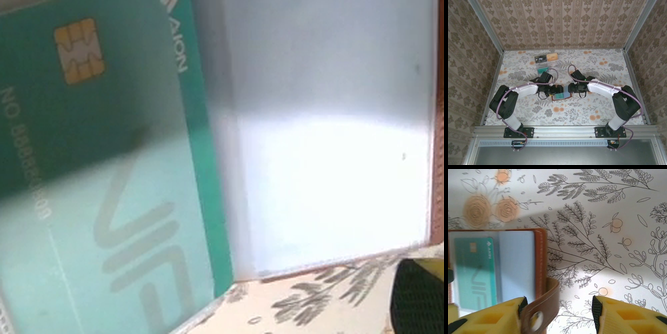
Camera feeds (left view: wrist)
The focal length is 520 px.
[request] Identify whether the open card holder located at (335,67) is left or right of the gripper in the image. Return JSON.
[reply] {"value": "right"}
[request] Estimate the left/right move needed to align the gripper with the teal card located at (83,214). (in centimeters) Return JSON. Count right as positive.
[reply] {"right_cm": -1.9}
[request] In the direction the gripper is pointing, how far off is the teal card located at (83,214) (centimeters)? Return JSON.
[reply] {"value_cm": 1.4}
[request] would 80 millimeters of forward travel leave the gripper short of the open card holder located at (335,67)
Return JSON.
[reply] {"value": false}
